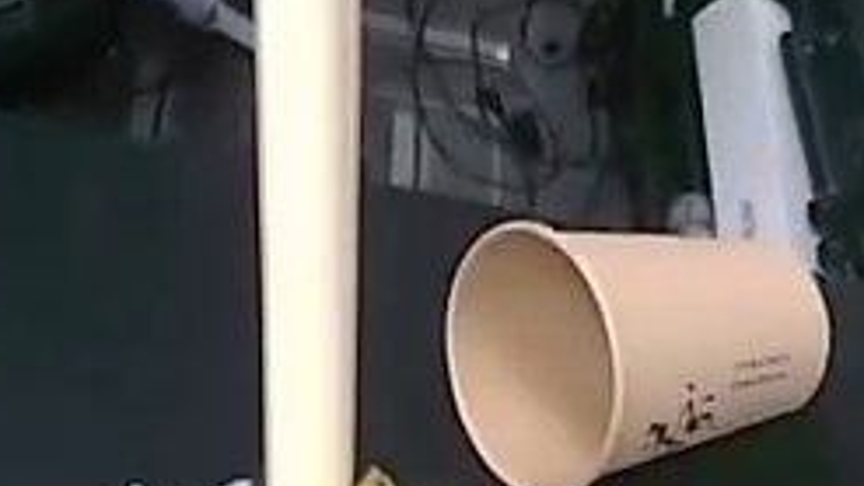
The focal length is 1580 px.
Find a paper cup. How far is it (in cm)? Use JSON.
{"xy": [627, 354], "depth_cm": 38.8}
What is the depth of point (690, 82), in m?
1.480
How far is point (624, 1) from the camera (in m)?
1.549
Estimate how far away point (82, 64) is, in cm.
83.5
